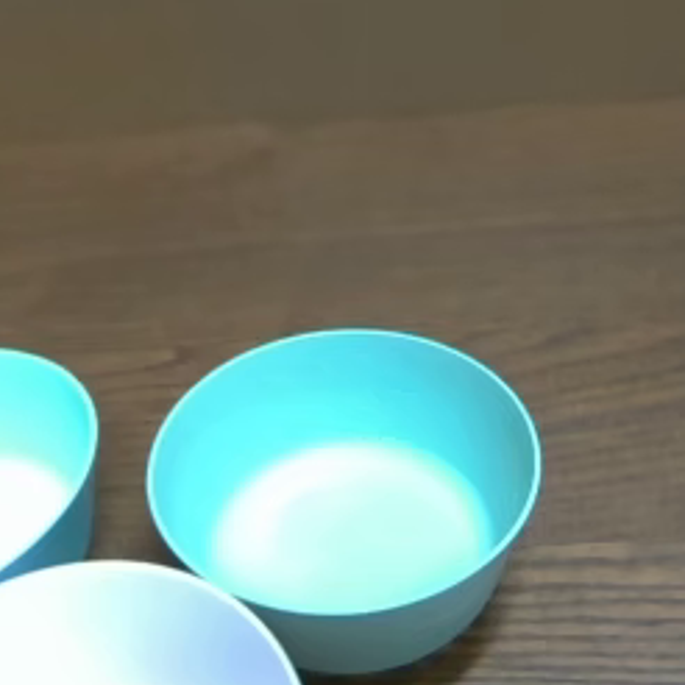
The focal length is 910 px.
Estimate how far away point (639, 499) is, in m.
0.312
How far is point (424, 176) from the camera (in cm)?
53.2
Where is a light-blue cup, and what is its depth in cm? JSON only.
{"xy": [343, 458], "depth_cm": 33.2}
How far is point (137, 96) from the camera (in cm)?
60.7
